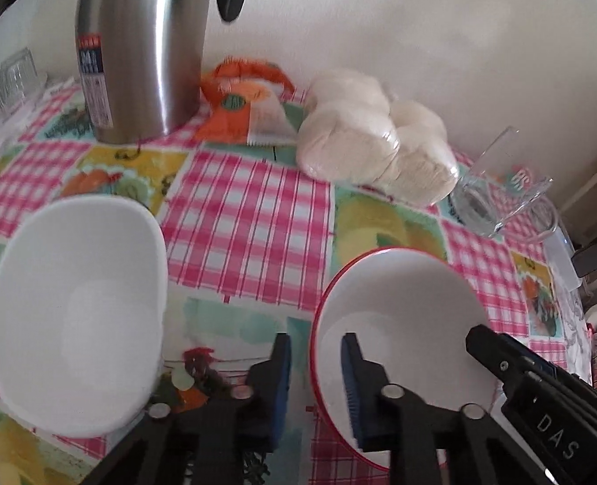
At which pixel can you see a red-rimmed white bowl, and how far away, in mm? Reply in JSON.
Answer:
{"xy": [398, 317], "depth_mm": 154}

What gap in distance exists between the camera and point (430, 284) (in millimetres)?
141

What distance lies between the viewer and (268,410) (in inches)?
2.71

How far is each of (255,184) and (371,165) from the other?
9.4cm

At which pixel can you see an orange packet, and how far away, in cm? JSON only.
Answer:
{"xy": [244, 101], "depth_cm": 20.6}

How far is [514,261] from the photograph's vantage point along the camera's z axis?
0.851ft

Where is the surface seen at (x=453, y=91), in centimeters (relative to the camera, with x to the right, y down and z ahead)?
(23.1, -24.1, 32.1)

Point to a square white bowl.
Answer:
(76, 313)

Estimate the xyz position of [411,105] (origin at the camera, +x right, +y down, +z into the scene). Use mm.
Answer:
(107, -137, 225)

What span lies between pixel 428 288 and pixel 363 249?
0.07 m

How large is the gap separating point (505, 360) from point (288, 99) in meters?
0.32

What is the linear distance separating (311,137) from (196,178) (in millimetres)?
95

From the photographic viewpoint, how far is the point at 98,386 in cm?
11.1

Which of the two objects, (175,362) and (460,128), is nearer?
(175,362)

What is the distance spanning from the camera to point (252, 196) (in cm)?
20.4

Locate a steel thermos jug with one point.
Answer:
(142, 53)

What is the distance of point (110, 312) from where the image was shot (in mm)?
136

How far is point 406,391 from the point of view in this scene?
0.07 metres

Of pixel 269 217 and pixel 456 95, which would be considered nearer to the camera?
pixel 269 217

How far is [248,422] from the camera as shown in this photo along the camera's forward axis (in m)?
0.06

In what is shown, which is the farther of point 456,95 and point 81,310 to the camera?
point 456,95
